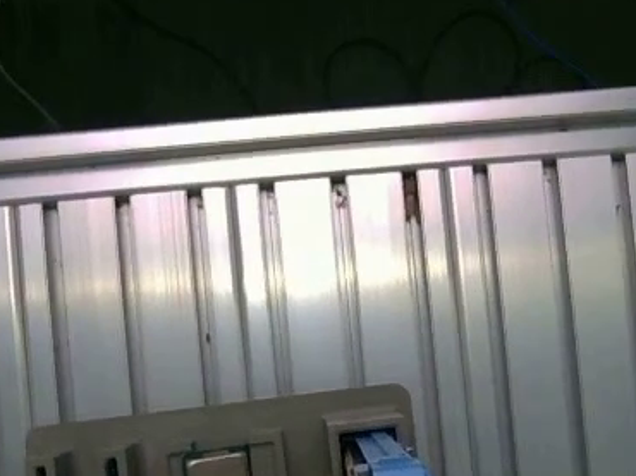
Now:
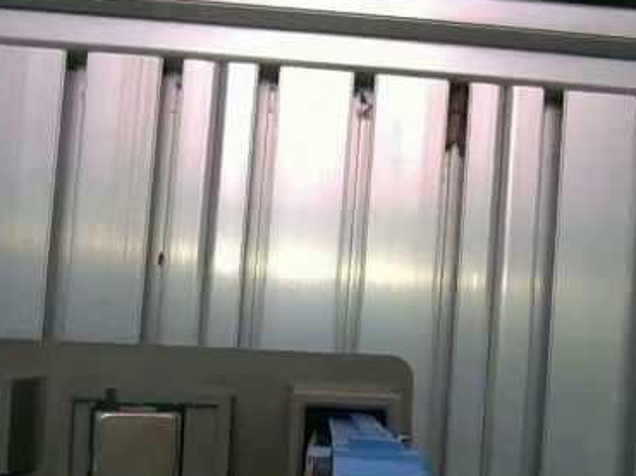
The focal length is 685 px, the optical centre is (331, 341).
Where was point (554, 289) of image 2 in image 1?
[504, 314]
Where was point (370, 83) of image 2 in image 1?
[342, 180]
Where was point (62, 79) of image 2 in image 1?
[114, 217]
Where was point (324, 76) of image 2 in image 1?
[307, 183]
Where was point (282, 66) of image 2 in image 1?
[275, 181]
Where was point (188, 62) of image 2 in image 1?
[205, 190]
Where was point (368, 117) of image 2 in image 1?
[345, 206]
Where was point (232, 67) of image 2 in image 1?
[239, 188]
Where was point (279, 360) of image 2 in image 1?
[310, 399]
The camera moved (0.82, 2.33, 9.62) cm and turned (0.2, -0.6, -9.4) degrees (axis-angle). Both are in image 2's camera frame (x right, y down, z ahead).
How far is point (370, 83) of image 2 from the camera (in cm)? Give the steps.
In image 1: (342, 180)
Lens distortion: small
With the camera's turn undone = (342, 180) rotated by (-0.2, 0.6, 9.4) degrees = (375, 187)
Parallax in y = 187 - 83 = 104 px
Pixels from centre = 187 - 341 = -154 px
Depth = (focal length · move down - pixels from centre · move ahead) / parallax = (685 · 2.33 - (-154) · 9.62) / 104 = (1596.05 - (-1481.48)) / 104 = 3077.53 / 104 = 29.6 cm
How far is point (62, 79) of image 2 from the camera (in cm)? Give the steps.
In image 1: (114, 217)
Lens distortion: small
With the camera's turn undone = (114, 217) rotated by (-0.2, 0.6, 9.4) degrees = (145, 187)
Parallax in y = 187 - 79 = 108 px
Pixels from centre = 187 - 341 = -154 px
Depth = (focal length · move down - pixels from centre · move ahead) / parallax = (685 · 2.33 - (-154) · 9.62) / 108 = (1596.05 - (-1481.48)) / 108 = 3077.53 / 108 = 28.5 cm
